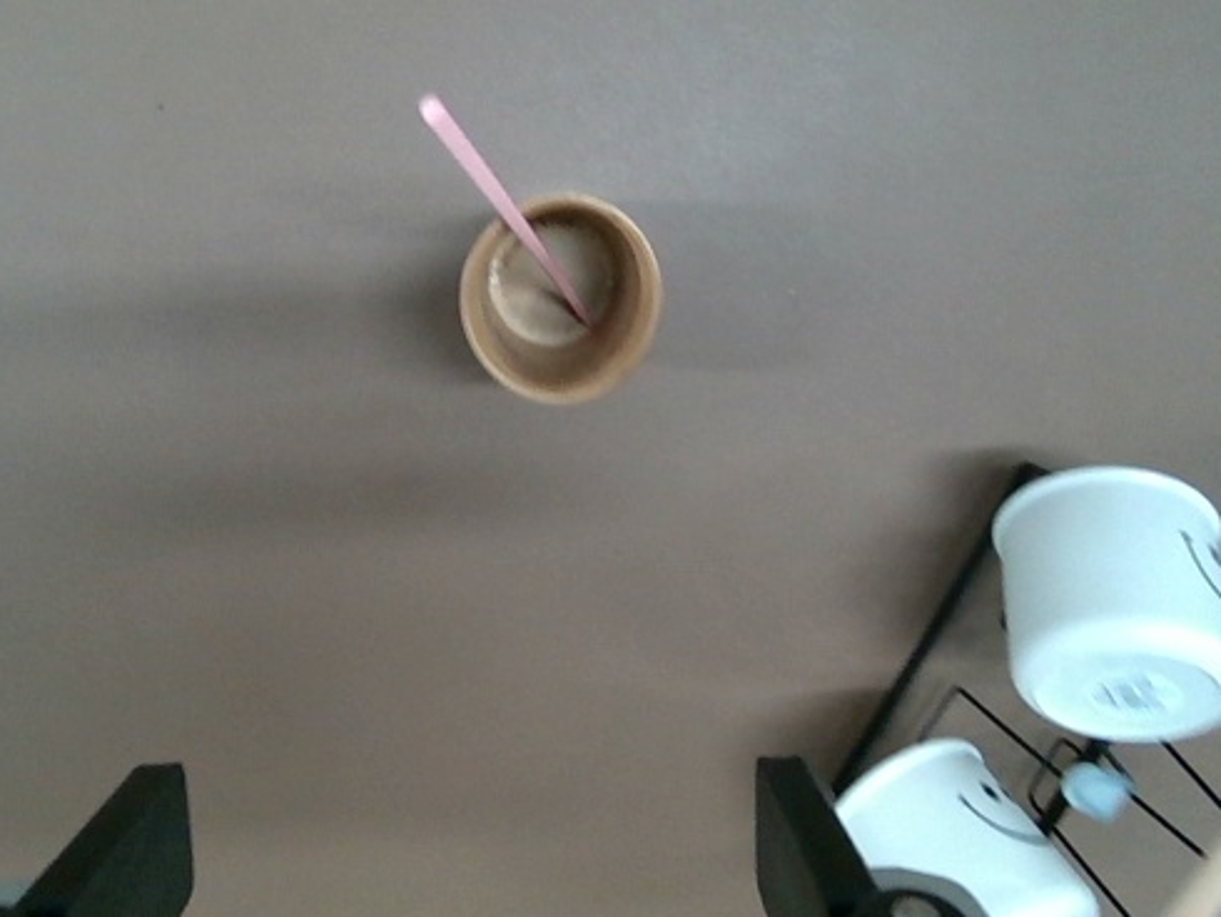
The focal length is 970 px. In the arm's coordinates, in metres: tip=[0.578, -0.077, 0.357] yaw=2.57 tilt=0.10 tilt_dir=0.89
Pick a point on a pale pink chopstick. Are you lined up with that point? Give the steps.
Pale pink chopstick: pixel (514, 220)
Going straight down, the gripper lands at: (519, 391)
Error right in the image ≈ 0.002 m
Error up in the image ≈ 0.089 m
Image right, in the arm's axes = (cos(yaw), sin(yaw)) = (cos(2.57), sin(2.57)) = (-0.841, 0.541)
Image up, in the arm's axes = (-sin(yaw), cos(yaw)) = (-0.541, -0.841)
Move = error right × image right + error up × image up = 0.002 × (-0.841, 0.541) + 0.089 × (-0.541, -0.841) = (-0.050, -0.074) m
New position = tip + move = (0.578, -0.077) + (-0.050, -0.074) = (0.528, -0.151) m
Length of the move = √((-0.050)² + (-0.074)²) = 0.089 m
Lined up (within 0.02 m)? 0.089 ≥ 0.02, so no
